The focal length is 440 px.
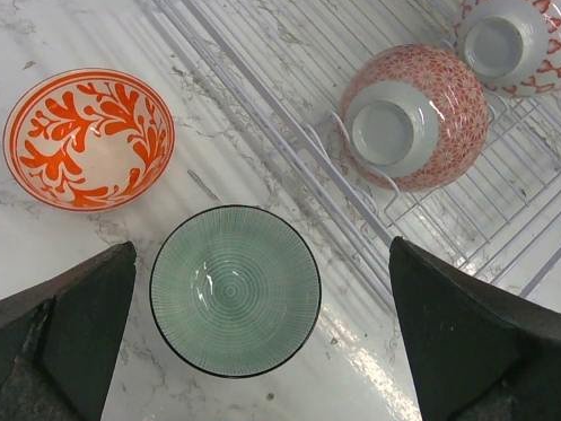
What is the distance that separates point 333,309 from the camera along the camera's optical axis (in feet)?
1.172

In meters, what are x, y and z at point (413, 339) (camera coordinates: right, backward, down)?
(0.038, -0.128, 0.037)

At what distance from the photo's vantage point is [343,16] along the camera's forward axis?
47.1 cm

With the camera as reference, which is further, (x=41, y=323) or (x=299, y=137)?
(x=299, y=137)

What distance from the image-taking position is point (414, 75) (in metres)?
0.299

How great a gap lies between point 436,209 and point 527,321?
0.342 m

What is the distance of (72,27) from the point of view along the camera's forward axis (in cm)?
39.9

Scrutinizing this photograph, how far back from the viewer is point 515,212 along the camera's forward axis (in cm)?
42.6

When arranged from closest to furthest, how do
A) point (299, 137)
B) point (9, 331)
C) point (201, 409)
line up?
point (9, 331), point (201, 409), point (299, 137)

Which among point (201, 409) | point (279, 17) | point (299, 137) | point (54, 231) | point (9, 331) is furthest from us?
point (279, 17)

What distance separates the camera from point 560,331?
0.076 meters

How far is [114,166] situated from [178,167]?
5.3 cm

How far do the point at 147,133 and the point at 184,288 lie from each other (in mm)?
127

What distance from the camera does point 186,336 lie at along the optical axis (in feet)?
0.959

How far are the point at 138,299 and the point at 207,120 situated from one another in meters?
0.166

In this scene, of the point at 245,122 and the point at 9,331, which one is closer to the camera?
the point at 9,331

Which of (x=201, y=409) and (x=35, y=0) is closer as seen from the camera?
(x=201, y=409)

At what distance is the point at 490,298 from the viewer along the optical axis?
0.095 metres

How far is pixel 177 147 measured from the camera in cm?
37.9

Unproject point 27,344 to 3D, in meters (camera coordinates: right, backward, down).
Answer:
(-0.048, -0.082, 0.025)

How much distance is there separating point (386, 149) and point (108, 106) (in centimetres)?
21.7

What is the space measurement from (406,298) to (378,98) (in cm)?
19.1

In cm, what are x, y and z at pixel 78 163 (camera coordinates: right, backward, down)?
(-15.8, -34.0, -3.7)
